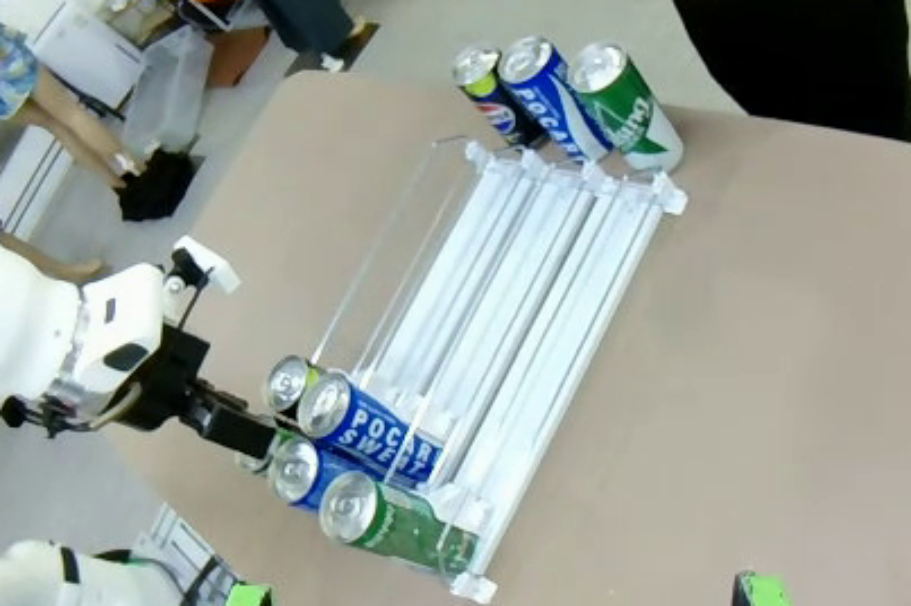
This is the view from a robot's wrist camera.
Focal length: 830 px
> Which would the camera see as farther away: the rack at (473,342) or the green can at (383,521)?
The rack, by depth.
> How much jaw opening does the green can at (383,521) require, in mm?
Something like 50 mm.
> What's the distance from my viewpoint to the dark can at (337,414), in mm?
Maybe 603 mm.
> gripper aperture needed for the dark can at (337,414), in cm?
Close to 4.8 cm.
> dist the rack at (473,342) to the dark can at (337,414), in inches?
Just about 6.9 in.
